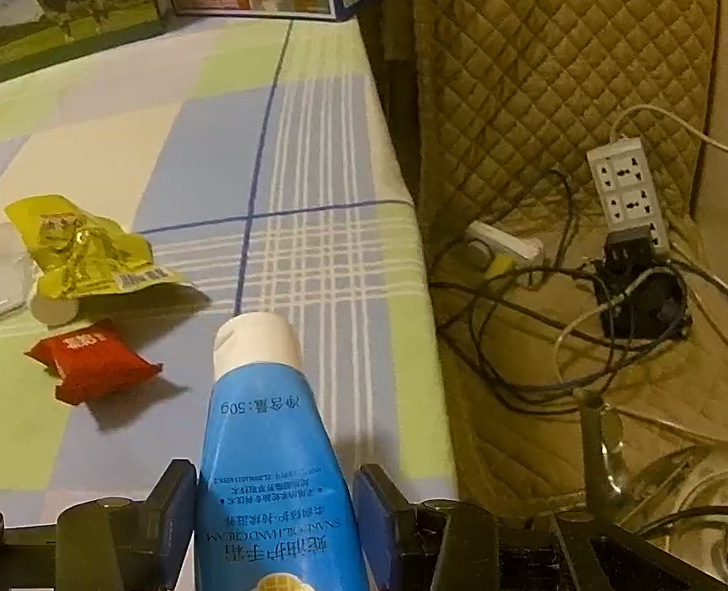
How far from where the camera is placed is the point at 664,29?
2.155 ft

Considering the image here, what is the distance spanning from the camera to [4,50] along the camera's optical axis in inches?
22.37

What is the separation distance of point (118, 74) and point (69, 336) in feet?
1.26

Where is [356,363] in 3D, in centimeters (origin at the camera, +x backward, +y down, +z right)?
(-26.8, 2.9, -0.3)

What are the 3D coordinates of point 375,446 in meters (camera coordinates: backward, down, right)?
(-0.237, 0.059, 0.005)

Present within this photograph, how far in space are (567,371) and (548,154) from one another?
0.954 ft

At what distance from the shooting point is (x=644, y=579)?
0.241 feet

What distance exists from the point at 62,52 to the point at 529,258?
23.20 inches

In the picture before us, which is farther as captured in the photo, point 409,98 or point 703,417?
point 409,98

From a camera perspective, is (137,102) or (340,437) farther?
(137,102)

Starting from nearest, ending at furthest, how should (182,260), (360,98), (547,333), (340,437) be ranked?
(340,437), (182,260), (360,98), (547,333)

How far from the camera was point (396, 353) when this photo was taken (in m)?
0.27

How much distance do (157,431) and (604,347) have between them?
0.54 meters

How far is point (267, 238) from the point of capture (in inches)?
13.29

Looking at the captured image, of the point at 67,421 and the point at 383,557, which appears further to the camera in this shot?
the point at 67,421

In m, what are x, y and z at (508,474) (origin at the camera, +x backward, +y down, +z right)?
(-0.569, 0.170, 0.143)

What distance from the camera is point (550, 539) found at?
8.6 cm

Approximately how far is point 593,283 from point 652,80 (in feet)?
0.90

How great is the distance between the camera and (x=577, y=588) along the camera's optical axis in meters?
0.07

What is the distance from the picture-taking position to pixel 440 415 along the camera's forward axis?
246 mm

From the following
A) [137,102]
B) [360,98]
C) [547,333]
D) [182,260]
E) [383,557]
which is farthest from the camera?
[547,333]

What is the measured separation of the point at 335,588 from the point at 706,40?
0.81m

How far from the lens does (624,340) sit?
2.162 ft
